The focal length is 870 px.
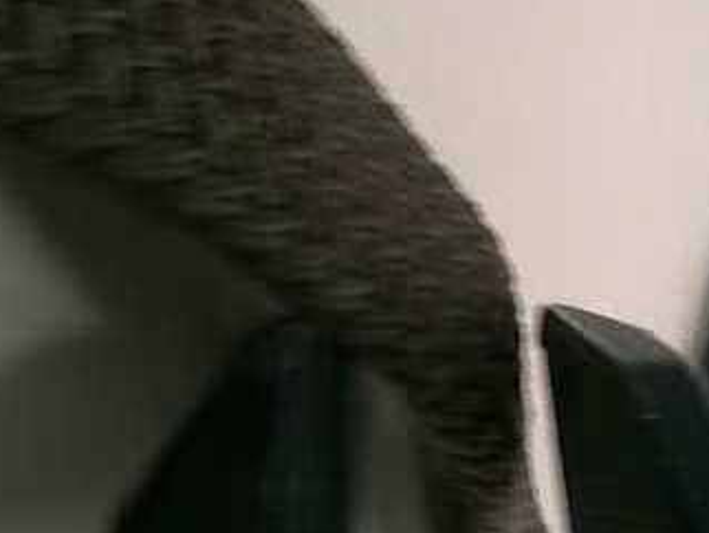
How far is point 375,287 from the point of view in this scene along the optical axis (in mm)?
78

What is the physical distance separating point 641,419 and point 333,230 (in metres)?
0.030

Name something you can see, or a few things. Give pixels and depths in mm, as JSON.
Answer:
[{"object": "strap", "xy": [146, 98], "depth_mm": 66}]

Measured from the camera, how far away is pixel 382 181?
80 mm

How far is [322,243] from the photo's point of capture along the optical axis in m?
0.075

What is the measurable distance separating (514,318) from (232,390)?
3.7 centimetres

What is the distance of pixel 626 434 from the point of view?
71 millimetres

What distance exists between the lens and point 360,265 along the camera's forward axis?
7.7 cm

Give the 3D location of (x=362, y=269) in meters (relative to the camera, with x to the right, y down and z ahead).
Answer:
(0.001, 0.000, 0.077)

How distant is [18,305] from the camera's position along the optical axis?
78 millimetres

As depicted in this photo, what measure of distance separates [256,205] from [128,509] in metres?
0.025

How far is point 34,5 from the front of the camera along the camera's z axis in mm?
63

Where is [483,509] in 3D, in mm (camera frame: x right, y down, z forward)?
(15, 29, 100)

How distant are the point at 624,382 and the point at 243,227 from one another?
3.4 cm

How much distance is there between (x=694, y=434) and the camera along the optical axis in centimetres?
6.6
